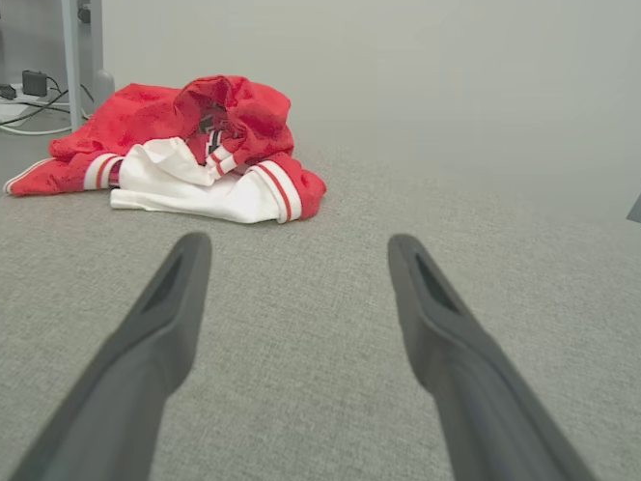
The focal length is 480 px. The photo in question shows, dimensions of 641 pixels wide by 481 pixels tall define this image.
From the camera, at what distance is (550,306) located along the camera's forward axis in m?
0.302

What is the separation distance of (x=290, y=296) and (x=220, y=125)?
15.4 centimetres

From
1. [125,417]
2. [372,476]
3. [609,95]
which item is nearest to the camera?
[125,417]

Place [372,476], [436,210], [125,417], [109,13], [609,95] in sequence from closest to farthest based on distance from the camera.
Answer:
[125,417] → [372,476] → [436,210] → [609,95] → [109,13]

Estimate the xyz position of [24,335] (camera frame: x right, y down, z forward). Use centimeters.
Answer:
(-14.3, 4.6, 23.1)

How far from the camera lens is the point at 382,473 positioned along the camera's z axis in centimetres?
20.2

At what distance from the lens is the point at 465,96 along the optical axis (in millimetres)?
731

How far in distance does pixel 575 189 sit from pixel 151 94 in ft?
2.134

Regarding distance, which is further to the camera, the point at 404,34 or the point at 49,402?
the point at 404,34

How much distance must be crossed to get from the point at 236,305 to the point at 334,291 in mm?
58

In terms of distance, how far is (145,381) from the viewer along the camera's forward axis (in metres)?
0.073

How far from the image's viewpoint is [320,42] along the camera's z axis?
0.759 m

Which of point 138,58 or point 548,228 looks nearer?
point 548,228

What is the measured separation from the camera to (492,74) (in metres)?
0.704

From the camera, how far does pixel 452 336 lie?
0.076 m

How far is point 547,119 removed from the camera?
2.332ft

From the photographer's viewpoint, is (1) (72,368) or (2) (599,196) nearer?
(1) (72,368)

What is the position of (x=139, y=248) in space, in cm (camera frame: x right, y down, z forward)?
(-11.0, 0.5, 29.2)

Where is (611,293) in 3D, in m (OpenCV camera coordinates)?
(0.199, 0.036, 0.326)

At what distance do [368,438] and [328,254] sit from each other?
0.412 ft

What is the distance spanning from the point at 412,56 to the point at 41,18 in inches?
79.77

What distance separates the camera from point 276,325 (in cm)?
25.7

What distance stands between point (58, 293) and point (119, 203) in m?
0.088
